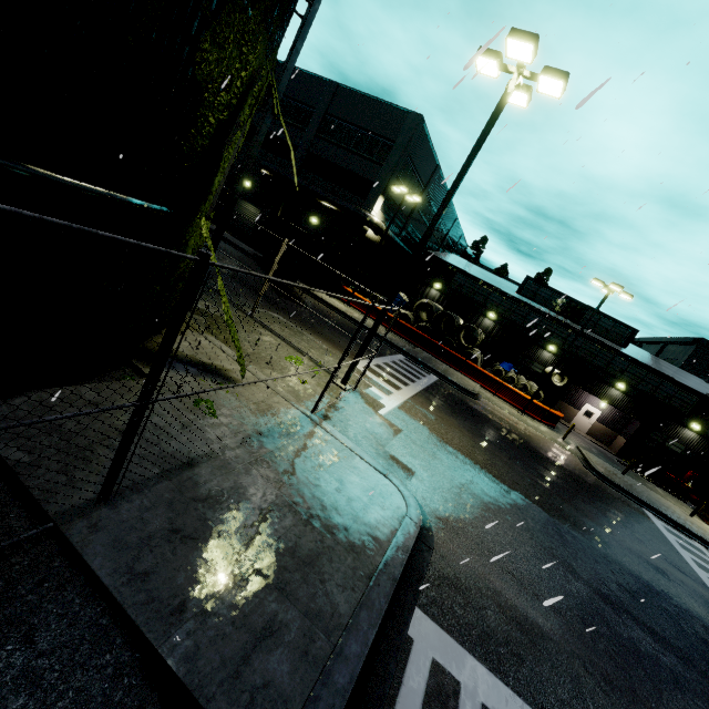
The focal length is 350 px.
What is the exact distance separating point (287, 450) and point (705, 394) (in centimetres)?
3623

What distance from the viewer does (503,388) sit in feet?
84.3

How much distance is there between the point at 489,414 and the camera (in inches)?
782

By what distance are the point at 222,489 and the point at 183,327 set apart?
5505 millimetres

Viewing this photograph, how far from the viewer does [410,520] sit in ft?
21.3

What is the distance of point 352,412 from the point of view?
10078mm

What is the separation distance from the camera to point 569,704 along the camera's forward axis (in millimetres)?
4996

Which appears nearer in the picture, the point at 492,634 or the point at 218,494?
the point at 218,494

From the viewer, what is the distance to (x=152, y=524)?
3977 millimetres

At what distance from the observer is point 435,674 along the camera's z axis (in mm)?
4383

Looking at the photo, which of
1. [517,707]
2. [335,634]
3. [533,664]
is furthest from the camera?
[533,664]

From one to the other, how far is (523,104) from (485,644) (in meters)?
12.9

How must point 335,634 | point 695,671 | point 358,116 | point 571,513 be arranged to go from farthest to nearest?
point 358,116, point 571,513, point 695,671, point 335,634

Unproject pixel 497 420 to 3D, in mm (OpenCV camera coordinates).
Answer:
(7980, 3666, 19719)

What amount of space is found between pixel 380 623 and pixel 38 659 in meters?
3.30

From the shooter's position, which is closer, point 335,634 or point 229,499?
point 335,634

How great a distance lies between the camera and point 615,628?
7242 millimetres

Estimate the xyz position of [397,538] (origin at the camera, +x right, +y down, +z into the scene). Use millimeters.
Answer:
(703, 3039, 5840)

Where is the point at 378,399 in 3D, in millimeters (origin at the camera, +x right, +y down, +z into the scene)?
(849, 1599, 12633)

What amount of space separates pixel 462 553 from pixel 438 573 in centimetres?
111

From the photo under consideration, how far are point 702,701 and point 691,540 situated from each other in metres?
15.2

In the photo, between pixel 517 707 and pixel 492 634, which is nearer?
pixel 517 707

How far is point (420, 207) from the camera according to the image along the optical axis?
36.7 meters
